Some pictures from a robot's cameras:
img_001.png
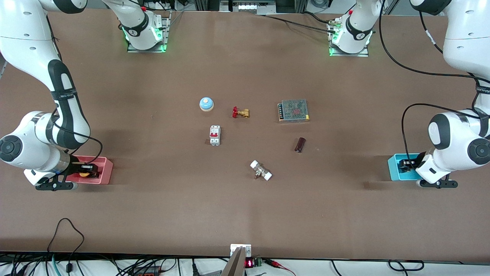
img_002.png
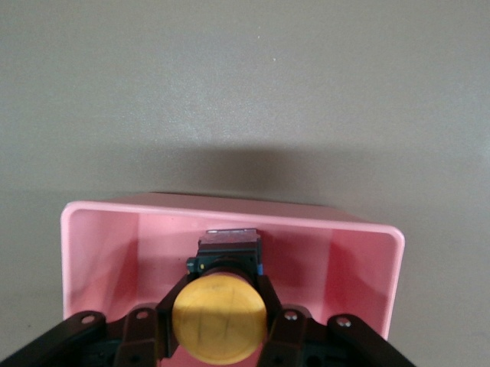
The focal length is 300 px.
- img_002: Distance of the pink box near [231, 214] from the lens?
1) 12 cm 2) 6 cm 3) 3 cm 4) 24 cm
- 1
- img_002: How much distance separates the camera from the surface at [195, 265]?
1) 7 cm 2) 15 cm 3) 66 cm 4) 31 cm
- 2
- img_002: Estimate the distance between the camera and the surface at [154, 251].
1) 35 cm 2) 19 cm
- 2
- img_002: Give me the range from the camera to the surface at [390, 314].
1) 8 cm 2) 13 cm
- 2
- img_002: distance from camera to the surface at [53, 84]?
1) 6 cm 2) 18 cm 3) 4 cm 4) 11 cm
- 2
